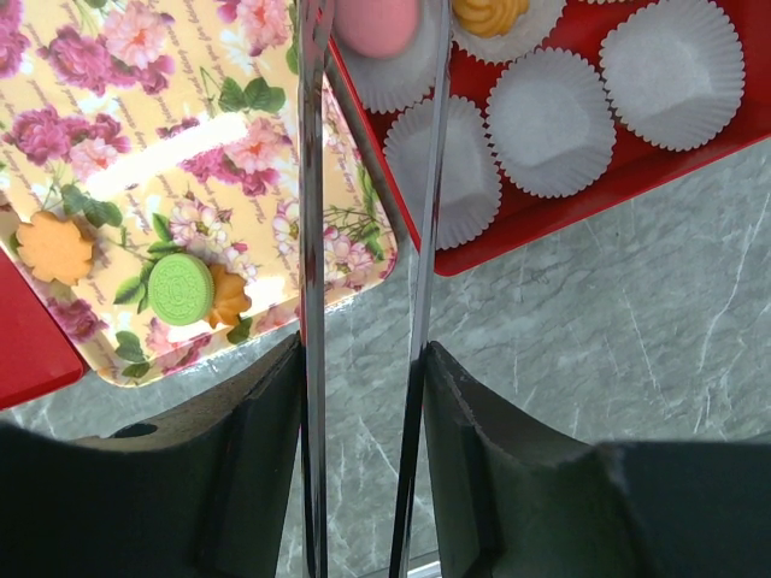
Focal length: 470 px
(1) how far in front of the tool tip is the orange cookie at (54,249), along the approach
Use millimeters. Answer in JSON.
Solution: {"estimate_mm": 109}
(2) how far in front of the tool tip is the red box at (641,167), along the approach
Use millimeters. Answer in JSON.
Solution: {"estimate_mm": 139}
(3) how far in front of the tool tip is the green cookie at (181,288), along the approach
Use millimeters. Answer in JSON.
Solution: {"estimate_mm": 97}
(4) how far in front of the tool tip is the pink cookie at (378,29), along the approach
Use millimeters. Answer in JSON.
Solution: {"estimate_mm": 180}
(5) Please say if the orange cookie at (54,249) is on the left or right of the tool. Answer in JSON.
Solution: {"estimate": "left"}
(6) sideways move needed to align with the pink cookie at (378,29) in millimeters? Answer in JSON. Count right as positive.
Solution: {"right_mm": 1}
